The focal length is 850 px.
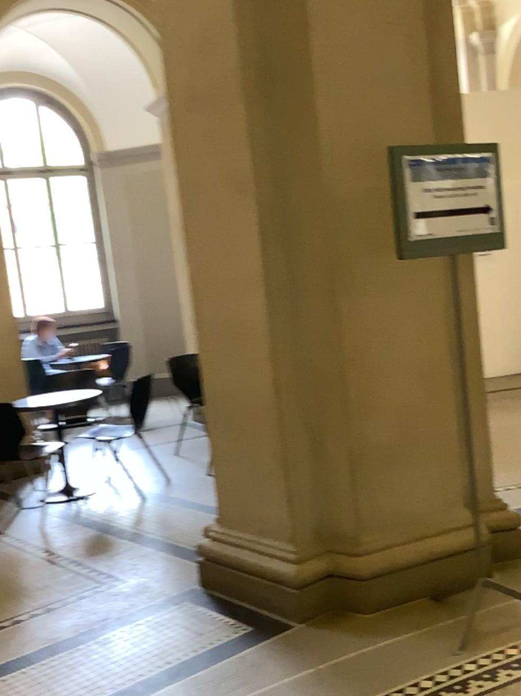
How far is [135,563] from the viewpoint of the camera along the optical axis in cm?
438

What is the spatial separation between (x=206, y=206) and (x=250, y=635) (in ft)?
5.82

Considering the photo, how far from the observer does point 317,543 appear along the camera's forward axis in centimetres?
362

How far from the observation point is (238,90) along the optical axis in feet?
11.3

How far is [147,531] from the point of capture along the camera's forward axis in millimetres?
4853

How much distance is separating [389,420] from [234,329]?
76 cm

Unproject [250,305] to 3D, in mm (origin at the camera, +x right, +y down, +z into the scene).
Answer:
(-41, -173, 3464)

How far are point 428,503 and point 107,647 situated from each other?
148cm

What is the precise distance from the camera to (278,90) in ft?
11.2

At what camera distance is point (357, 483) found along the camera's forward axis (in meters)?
3.55

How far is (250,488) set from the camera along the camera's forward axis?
367cm

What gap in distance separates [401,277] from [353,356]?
15.9 inches

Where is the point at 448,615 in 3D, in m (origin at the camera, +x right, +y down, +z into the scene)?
(0.74, 1.05, 3.31)

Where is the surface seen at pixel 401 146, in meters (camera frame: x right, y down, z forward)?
(0.59, -0.84, 3.55)

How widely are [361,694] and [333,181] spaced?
1929mm

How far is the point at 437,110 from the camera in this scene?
12.4 ft

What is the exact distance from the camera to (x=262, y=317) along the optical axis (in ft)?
11.3
